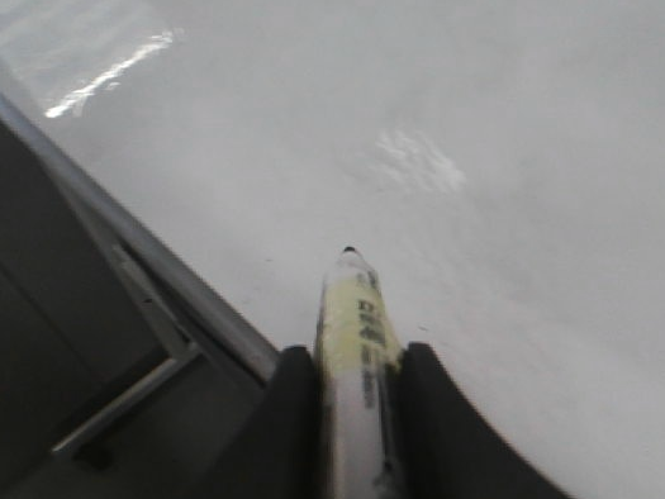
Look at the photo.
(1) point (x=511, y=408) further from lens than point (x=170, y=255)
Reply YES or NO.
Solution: NO.
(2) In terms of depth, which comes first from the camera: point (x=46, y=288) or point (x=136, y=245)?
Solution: Point (x=136, y=245).
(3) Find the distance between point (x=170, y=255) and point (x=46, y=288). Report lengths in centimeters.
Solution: About 72.1 cm.
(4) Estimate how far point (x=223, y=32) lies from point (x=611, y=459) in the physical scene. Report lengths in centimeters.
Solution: About 31.5 cm.
